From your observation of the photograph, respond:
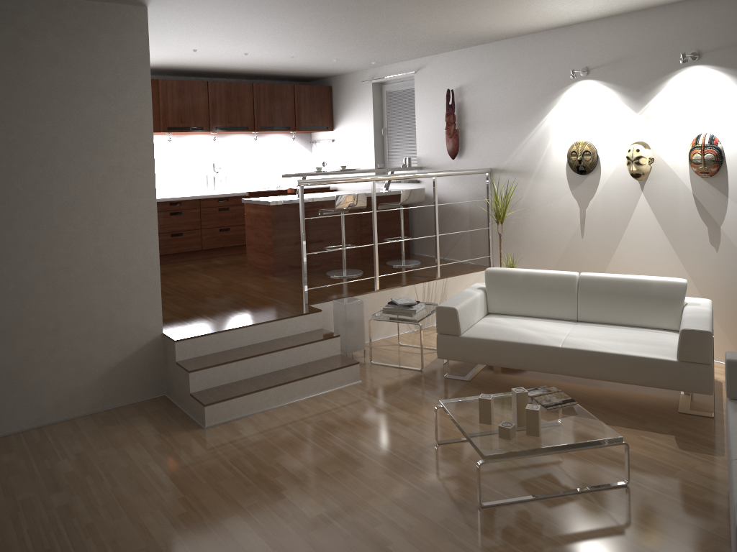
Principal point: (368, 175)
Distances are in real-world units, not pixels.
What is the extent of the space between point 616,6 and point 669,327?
2495mm

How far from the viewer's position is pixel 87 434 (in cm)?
395

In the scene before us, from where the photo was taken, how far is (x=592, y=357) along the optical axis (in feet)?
13.3

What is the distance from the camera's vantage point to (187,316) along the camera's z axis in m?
5.02

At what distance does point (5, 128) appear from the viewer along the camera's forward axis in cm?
397

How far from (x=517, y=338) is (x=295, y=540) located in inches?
83.4

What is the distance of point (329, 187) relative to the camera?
9012mm

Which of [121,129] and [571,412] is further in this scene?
[121,129]

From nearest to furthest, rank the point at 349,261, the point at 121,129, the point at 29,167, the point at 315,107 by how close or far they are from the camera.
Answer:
the point at 29,167, the point at 121,129, the point at 349,261, the point at 315,107

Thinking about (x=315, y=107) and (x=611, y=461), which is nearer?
(x=611, y=461)

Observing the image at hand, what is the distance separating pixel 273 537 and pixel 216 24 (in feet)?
12.4

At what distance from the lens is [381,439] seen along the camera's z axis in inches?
147

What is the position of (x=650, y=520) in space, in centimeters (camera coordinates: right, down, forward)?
(127, 156, 284)

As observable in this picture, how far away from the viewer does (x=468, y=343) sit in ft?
14.6

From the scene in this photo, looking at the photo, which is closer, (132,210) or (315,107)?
(132,210)

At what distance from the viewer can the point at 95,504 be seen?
3145 millimetres

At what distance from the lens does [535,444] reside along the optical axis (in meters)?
3.08

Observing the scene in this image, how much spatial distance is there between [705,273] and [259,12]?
3.98 meters

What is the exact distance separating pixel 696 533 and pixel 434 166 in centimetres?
492

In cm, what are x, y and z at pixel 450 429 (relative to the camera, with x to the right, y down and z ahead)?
(50, 155, 384)

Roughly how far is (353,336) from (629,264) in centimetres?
243

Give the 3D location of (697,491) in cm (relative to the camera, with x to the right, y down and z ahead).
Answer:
(160, 154, 307)

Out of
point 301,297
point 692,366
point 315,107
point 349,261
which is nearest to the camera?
point 692,366
